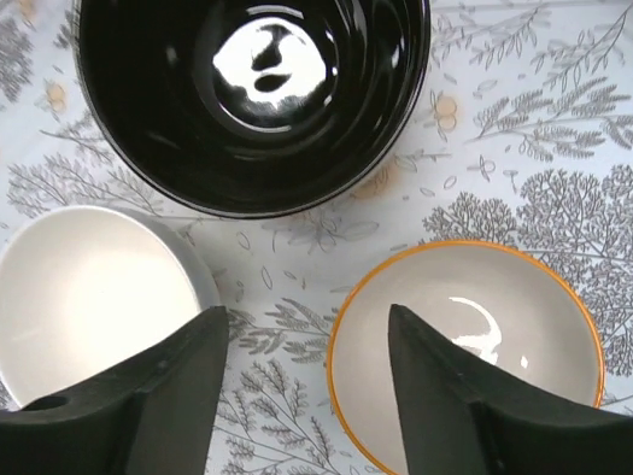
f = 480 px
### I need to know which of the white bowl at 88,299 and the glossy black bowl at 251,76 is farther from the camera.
the white bowl

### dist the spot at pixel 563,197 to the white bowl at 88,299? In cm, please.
25.8 centimeters

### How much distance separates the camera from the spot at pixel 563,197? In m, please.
0.231 meters

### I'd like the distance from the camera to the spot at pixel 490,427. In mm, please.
64 millimeters

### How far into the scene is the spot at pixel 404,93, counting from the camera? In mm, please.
152 millimeters

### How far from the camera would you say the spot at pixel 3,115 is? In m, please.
0.293 meters

